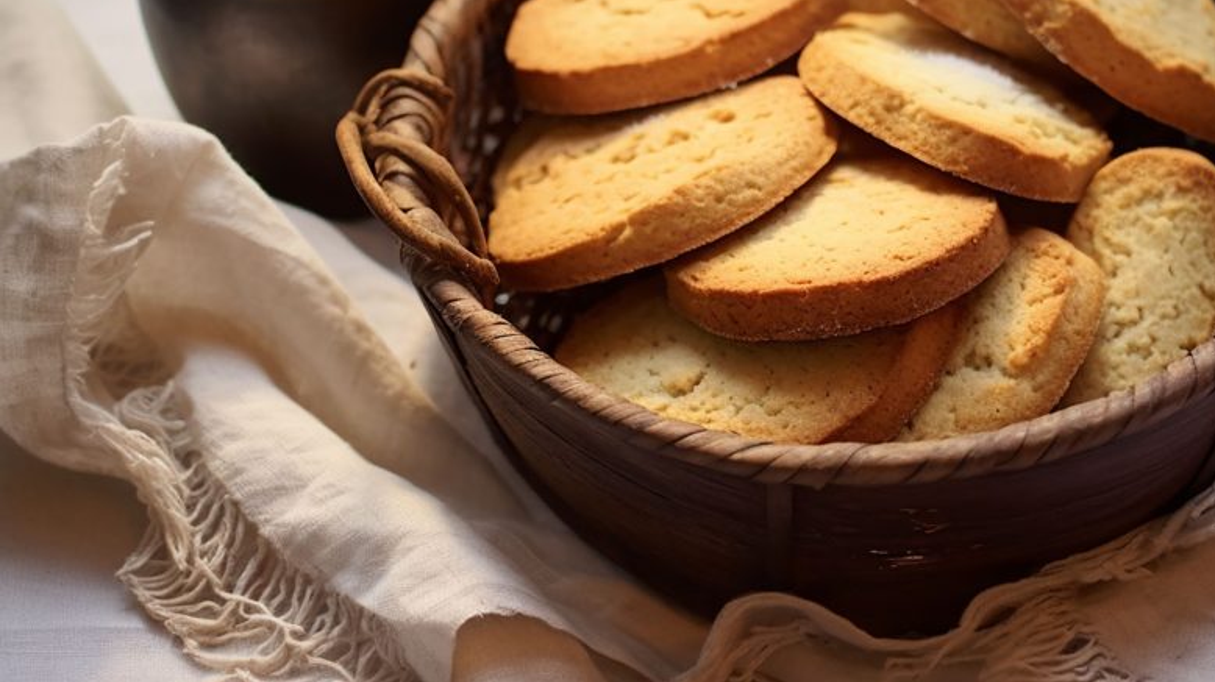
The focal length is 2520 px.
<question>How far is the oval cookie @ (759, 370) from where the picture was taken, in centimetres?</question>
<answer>Approximately 68.1 centimetres</answer>
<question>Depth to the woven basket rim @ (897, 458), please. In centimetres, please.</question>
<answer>Approximately 61.4 centimetres</answer>
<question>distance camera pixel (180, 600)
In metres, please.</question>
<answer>Approximately 0.685 metres</answer>
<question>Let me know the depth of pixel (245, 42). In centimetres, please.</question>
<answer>Approximately 75.9 centimetres</answer>
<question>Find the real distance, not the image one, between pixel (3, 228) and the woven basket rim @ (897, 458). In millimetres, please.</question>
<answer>Approximately 263 millimetres</answer>
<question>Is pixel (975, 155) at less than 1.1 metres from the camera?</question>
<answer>Yes</answer>
